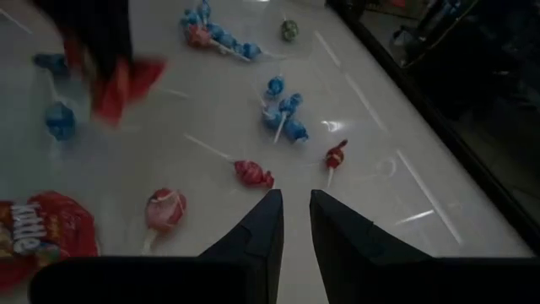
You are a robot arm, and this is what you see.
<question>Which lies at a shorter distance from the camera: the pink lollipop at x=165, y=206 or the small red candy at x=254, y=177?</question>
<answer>The pink lollipop is closer.</answer>
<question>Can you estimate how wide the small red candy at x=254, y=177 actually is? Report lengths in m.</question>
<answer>Approximately 0.020 meters.</answer>
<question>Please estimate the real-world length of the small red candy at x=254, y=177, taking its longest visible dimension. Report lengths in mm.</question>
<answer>32 millimeters end to end.</answer>
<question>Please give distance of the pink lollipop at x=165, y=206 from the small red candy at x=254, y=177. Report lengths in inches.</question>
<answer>Around 3.2 inches.</answer>
